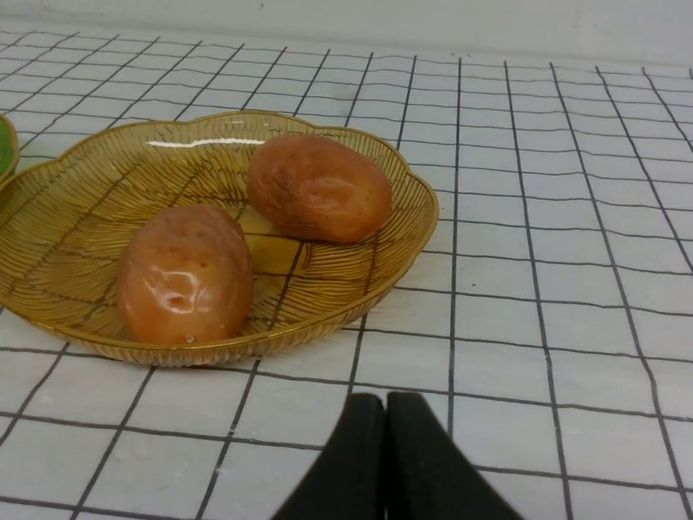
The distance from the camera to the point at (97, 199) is 0.451 m.
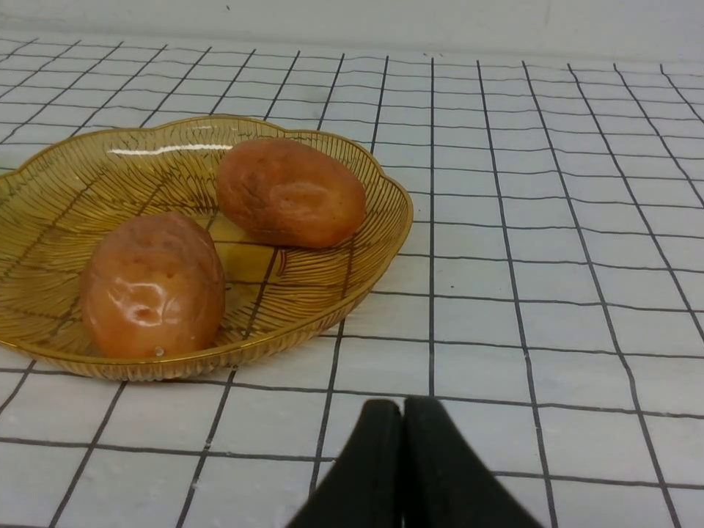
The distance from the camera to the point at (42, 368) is 0.336 m.
